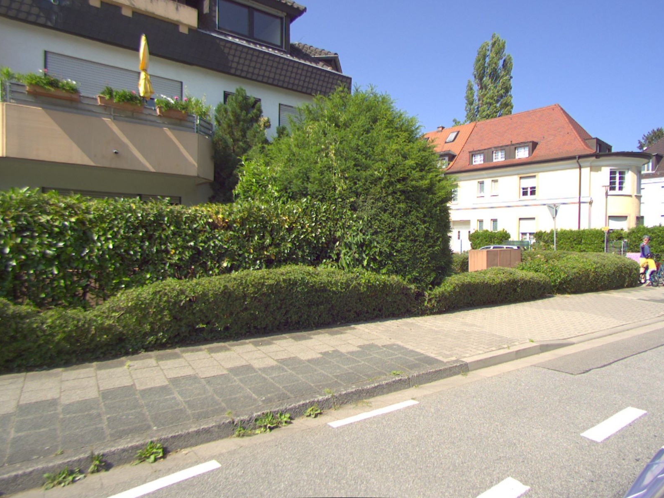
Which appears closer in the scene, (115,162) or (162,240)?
(162,240)

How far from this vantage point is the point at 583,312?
852 cm

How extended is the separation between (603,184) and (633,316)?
22.8 metres

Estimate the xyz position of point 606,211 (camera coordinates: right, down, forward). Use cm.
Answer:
(1850, -240, 2716)

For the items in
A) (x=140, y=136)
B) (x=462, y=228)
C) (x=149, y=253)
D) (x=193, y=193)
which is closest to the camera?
(x=149, y=253)

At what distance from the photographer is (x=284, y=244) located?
697cm

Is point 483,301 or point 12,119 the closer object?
point 12,119

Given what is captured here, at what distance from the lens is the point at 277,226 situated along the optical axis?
6.96 m

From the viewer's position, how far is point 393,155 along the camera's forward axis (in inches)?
306

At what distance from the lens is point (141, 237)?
6276mm

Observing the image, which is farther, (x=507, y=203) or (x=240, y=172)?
(x=507, y=203)

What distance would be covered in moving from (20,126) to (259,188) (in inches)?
165

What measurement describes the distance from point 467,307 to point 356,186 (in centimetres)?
339

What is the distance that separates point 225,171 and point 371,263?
14.8 feet

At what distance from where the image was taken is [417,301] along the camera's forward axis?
7.84 metres

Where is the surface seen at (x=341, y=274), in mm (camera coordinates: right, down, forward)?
(158, 406, 6762)

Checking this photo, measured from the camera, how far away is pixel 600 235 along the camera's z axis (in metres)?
22.7

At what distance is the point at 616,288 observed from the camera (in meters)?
12.2

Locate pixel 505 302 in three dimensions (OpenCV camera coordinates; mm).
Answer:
(3928, 1162, 9222)

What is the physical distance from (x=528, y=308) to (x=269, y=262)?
5.65 meters

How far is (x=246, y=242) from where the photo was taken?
6622 millimetres

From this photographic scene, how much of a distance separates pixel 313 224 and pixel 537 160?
2785 cm

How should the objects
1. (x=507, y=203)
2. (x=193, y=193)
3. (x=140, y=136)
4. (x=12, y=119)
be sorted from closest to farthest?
(x=12, y=119)
(x=140, y=136)
(x=193, y=193)
(x=507, y=203)
